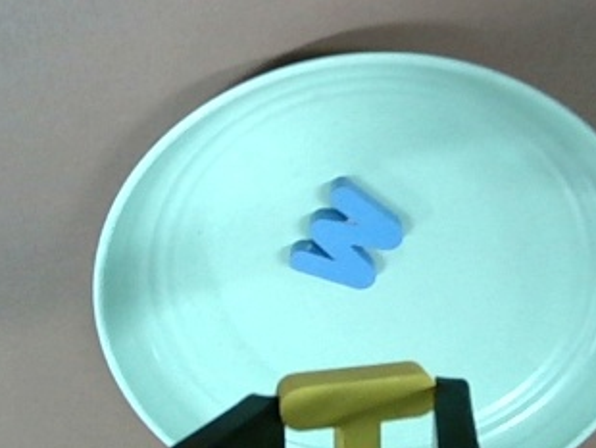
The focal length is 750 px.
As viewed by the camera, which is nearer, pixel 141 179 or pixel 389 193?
pixel 141 179

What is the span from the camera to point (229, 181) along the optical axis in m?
0.27

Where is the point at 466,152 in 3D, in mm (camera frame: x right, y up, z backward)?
(59, 25, -257)

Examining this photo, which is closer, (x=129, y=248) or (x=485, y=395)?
(x=129, y=248)

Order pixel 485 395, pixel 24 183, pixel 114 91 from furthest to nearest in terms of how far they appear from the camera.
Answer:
pixel 485 395 → pixel 24 183 → pixel 114 91

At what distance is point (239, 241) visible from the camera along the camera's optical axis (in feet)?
0.93

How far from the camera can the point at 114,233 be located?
0.845 feet

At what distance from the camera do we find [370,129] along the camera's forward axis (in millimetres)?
255

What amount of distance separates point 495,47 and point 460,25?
0.01 meters

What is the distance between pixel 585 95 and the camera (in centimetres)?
24.7

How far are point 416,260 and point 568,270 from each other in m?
0.06

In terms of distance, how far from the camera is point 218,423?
0.15 meters

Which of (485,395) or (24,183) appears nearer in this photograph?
(24,183)

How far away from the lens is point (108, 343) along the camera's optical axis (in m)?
0.28

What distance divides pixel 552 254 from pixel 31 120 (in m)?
0.19

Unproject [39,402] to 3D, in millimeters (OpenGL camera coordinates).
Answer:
(-106, -73, -332)

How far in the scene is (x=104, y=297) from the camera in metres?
0.27

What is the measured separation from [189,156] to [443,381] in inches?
5.20

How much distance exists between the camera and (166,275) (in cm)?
28.7

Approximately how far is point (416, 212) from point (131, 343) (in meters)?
0.12

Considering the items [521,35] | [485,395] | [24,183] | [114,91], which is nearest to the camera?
[521,35]

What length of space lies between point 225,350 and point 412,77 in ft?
0.44

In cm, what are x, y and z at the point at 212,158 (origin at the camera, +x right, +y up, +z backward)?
(-2.9, 2.3, -26.3)
